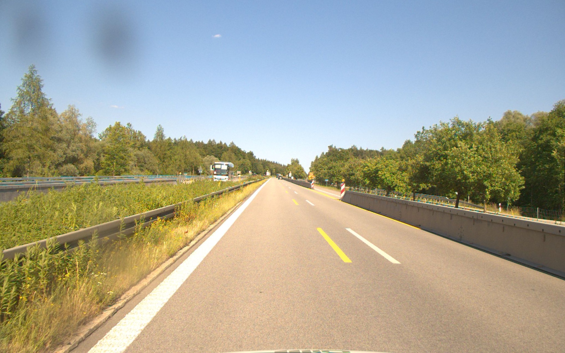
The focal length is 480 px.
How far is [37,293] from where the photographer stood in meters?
4.43

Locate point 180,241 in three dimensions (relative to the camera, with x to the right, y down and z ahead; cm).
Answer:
(-211, 127, 939)

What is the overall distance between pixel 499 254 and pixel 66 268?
8253 mm

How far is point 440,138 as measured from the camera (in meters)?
31.3

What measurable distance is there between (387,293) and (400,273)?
1.41 metres

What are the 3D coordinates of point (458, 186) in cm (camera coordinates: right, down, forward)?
(1132, 78, 3129)

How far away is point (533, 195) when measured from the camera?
7382 centimetres

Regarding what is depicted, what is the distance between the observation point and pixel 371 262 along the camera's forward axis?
883 cm

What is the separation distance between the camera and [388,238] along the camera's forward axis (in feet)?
41.6

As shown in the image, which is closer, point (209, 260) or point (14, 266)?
point (14, 266)

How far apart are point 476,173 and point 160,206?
20810mm

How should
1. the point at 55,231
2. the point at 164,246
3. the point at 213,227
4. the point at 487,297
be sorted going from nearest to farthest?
1. the point at 55,231
2. the point at 487,297
3. the point at 164,246
4. the point at 213,227

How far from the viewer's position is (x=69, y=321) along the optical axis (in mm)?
4253

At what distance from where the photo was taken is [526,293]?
21.3 ft

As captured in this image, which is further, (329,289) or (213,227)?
(213,227)

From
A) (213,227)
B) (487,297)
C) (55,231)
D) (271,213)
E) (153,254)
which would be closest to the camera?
(55,231)

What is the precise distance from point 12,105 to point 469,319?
42.2 meters

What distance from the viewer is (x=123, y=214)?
27.4ft

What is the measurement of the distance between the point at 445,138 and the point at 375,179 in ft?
65.8

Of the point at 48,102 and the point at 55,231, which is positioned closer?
the point at 55,231

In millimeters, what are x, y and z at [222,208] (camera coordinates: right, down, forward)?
(-2399, 1232, 17546)

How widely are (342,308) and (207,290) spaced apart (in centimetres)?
193

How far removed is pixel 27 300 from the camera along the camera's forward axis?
4235mm
